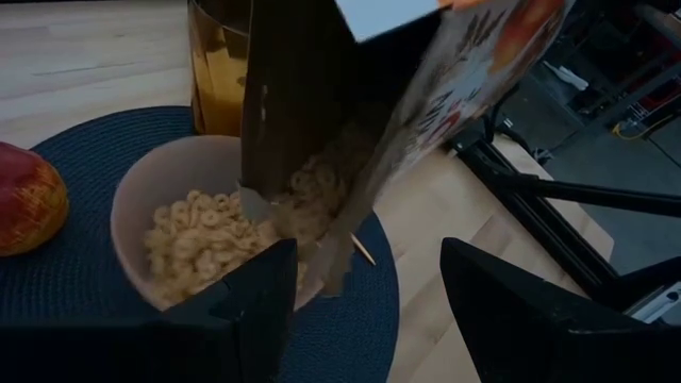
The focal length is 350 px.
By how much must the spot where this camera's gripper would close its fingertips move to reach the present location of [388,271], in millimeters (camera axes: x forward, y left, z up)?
(281, -42, -68)

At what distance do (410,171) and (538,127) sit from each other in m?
2.690

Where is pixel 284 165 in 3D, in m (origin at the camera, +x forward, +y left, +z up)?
(0.213, 0.036, 0.018)

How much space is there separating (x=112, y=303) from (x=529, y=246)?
53.1 cm

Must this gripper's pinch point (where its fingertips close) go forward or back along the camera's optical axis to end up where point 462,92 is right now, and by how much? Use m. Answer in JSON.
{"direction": "forward", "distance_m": 0.085}

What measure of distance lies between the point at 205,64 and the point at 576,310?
0.319 metres

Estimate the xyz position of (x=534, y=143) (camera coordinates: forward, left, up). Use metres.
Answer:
(2.529, -1.417, 0.381)

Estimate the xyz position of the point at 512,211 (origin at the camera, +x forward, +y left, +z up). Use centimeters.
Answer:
(54.8, -27.0, -2.6)

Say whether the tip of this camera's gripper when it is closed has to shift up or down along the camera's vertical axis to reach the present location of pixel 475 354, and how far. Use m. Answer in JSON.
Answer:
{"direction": "down", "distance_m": 0.021}

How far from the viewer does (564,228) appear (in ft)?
1.808

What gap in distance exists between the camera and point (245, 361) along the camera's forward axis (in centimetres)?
6.2

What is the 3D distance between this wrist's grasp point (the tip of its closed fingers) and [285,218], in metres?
0.139

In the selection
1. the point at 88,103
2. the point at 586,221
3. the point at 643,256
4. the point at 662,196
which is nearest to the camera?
the point at 88,103

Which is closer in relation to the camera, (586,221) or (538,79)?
(586,221)

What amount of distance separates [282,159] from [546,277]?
18.38 inches

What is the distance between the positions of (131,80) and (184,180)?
0.599ft

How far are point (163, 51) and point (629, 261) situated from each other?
2.850 m

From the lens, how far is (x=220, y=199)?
0.302 meters

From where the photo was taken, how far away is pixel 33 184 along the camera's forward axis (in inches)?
8.70

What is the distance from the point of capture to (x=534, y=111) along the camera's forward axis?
9.358 ft

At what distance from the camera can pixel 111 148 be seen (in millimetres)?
333

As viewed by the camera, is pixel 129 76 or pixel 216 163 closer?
pixel 216 163

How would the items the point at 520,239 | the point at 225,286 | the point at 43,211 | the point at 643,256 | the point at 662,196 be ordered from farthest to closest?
1. the point at 643,256
2. the point at 520,239
3. the point at 662,196
4. the point at 43,211
5. the point at 225,286

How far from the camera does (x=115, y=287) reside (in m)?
0.273

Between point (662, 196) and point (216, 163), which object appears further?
point (662, 196)

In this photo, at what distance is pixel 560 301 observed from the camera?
0.214 ft

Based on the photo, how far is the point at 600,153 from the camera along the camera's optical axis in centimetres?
296.3
